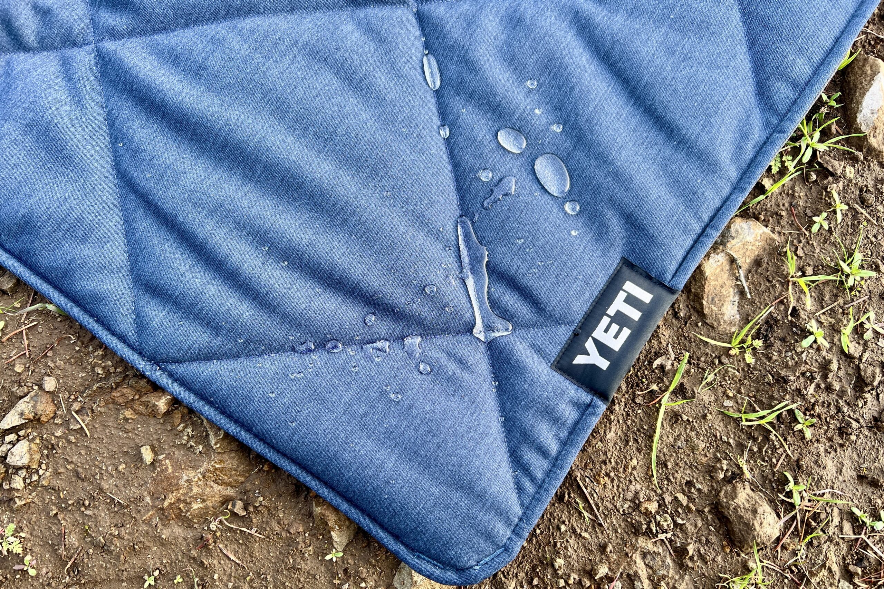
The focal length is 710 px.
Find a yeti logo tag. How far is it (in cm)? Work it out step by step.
Location: (614, 331)
Edge pixels: (577, 384), (650, 276)
Span in pixels = sqrt((650 - 577)**2 + (384 - 276)**2) = 130 px
Real span ~ 5.8 cm
Distance = focal length * real span / span in pixels = 710 * 5.8 / 130 = 31.7 cm
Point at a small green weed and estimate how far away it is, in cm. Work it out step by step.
Location: (660, 416)
Edge pixels: (654, 485), (686, 352)
Span in pixels = sqrt((686 - 654)**2 + (485 - 352)**2) = 137 px
Real span ~ 6.6 cm
Distance = focal length * real span / span in pixels = 710 * 6.6 / 137 = 34.2 cm
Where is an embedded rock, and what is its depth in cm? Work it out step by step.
Location: (725, 272)
Edge pixels: (705, 321), (752, 219)
Span in pixels = sqrt((752 - 705)**2 + (321 - 219)**2) = 112 px
Real span ~ 5.5 cm
Distance = focal length * real span / span in pixels = 710 * 5.5 / 112 = 34.9 cm
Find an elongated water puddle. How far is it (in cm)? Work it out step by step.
Location: (478, 283)
Edge pixels: (461, 216), (492, 338)
Span in pixels = sqrt((492 - 461)**2 + (338 - 216)**2) = 126 px
Real span ~ 5.6 cm
Distance = focal length * real span / span in pixels = 710 * 5.6 / 126 = 31.6 cm
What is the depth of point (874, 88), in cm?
35.4
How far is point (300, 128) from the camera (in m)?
0.307
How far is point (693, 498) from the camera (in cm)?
33.6
